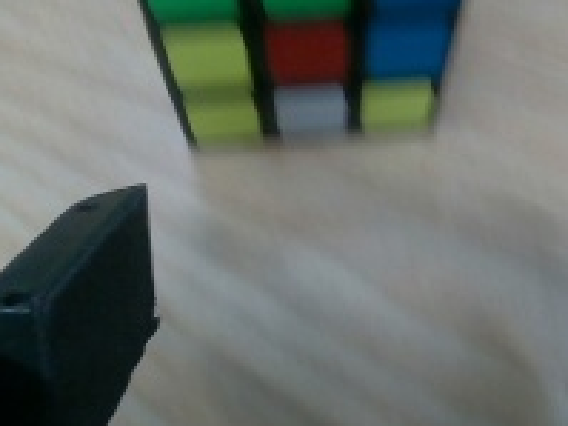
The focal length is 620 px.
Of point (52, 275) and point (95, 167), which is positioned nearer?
point (52, 275)

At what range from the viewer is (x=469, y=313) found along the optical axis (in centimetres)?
11.9

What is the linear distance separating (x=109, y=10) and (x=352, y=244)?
0.091m

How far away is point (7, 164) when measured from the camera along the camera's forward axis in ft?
0.462

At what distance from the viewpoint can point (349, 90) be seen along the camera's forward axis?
12.6cm

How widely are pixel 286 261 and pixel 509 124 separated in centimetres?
6.0

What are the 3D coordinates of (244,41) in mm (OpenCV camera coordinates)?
(-7, -31, 113)

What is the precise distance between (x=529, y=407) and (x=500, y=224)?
37 millimetres

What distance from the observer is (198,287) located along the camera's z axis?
0.124 metres

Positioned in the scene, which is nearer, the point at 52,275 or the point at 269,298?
the point at 52,275

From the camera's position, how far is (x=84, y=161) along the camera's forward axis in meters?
0.140

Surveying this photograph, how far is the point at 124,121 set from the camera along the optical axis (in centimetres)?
14.5

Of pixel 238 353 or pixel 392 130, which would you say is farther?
pixel 392 130

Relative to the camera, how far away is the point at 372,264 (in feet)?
0.409

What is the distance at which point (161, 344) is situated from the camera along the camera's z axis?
0.119 meters

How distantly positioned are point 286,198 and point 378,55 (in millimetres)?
35

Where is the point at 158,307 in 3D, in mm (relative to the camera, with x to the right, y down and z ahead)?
(-24, 18, 123)
